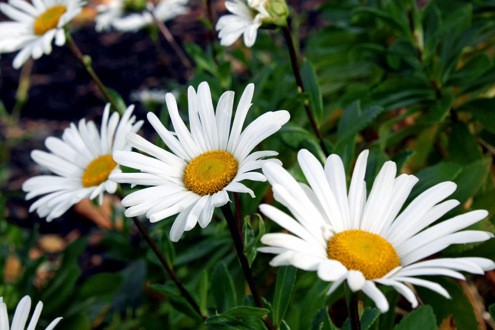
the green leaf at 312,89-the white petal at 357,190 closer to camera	white petal
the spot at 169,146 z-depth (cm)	20.8
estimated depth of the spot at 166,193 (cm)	19.1
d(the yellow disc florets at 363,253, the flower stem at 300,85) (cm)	9.3
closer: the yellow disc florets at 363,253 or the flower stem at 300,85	yellow disc florets
